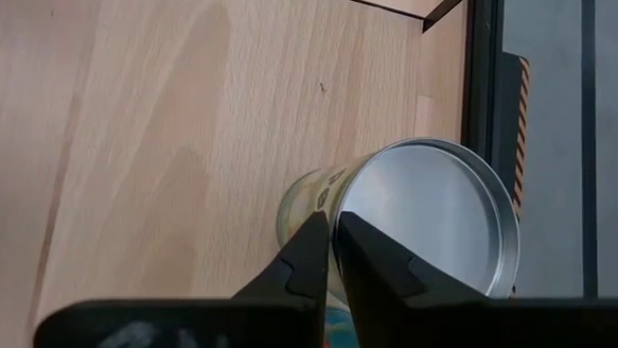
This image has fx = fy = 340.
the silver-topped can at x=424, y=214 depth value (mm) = 122
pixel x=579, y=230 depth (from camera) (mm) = 1386
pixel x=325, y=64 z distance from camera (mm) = 214
